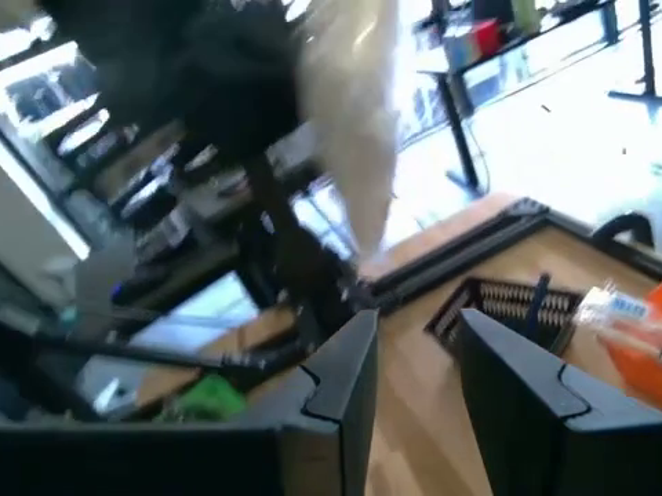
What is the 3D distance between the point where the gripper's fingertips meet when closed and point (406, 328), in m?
0.55

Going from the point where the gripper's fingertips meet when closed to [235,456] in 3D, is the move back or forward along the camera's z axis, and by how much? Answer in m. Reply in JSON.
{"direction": "back", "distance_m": 0.071}

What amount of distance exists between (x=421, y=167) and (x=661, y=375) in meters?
3.21

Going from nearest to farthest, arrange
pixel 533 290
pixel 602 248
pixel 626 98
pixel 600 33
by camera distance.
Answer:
pixel 533 290, pixel 602 248, pixel 626 98, pixel 600 33

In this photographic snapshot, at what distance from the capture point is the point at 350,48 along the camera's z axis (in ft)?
0.60

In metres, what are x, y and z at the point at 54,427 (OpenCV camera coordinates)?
(-0.022, 0.014, 0.037)

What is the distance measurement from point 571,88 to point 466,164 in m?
1.61

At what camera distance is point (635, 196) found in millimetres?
2069

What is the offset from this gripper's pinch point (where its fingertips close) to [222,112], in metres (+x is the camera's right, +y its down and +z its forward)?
(-0.075, -0.085, 0.120)

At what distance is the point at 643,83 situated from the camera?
3.03 meters

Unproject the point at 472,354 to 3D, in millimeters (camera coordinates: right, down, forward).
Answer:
(29, 22, 88)

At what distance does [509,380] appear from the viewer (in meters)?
0.07

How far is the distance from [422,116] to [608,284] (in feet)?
11.07

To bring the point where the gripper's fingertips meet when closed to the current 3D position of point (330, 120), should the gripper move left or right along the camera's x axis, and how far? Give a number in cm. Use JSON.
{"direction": "left", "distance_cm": 2.3}

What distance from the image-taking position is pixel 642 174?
2.20 m

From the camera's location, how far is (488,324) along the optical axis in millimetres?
91

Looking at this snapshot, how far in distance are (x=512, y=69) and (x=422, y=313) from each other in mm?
3693

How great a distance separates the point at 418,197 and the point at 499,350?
119.64 inches

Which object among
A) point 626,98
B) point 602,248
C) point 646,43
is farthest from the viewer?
point 626,98

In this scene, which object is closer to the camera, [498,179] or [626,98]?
[498,179]

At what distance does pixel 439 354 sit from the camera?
0.57 meters

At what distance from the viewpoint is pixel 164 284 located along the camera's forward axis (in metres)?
0.98

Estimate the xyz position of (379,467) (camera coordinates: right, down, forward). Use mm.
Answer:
(53, 235, 472)

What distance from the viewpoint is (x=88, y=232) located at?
3.49m

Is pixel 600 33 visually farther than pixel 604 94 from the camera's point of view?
Yes

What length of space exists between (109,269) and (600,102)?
3.45 meters

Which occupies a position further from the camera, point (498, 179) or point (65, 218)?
point (65, 218)
